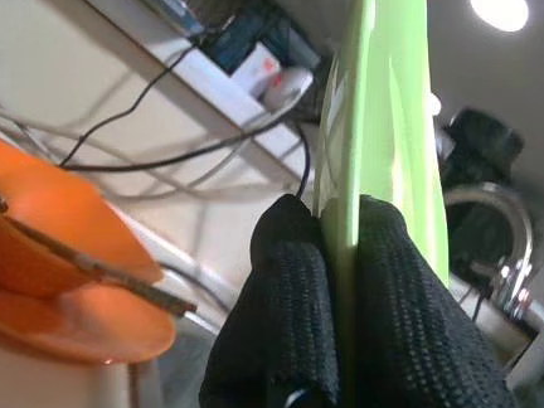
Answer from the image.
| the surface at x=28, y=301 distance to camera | 35 cm |
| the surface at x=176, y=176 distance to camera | 60 cm |
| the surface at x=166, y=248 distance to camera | 62 cm |
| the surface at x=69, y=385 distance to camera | 31 cm |
